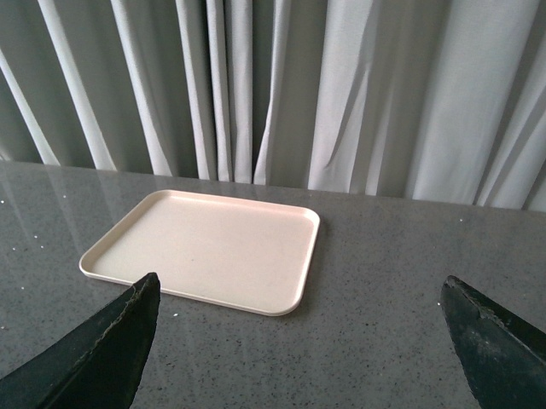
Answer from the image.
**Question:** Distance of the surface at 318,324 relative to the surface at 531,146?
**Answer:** Going straight from the surface at 531,146 to the surface at 318,324 covers 41.7 centimeters.

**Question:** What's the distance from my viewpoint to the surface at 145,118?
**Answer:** Relative to the camera, the surface at 145,118 sits at a depth of 62.8 centimeters.

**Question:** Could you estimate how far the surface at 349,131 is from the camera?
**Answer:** The z-distance from the camera to the surface at 349,131 is 54.6 centimeters.

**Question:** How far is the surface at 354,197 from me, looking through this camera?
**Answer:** The surface at 354,197 appears at a camera distance of 62.4 centimeters.

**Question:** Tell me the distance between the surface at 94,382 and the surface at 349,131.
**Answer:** In the real scene, the surface at 94,382 and the surface at 349,131 are separated by 52.8 centimeters, point to point.

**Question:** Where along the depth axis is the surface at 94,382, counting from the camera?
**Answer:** The distance between the camera and the surface at 94,382 comes out to 6.8 centimeters.

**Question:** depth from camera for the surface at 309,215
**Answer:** The image puts the surface at 309,215 at a depth of 55.6 centimeters.

